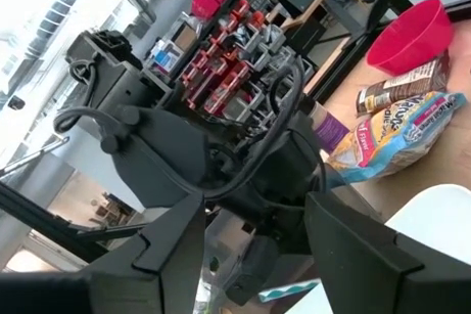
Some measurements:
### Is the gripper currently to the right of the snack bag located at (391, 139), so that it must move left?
nope

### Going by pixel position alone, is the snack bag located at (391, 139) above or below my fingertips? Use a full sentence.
In the picture, the snack bag located at (391, 139) is above the fingertips.

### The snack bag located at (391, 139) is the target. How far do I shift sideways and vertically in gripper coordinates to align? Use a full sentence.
Aligning the claw with the snack bag located at (391, 139) in the gripper's own frame takes 14.4 cm right and 4.2 cm down.

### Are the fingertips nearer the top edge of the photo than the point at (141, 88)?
Nope.

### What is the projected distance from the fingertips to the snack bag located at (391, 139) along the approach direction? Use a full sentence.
The along-axis distance from the fingertips to the snack bag located at (391, 139) works out to 18.9 cm.

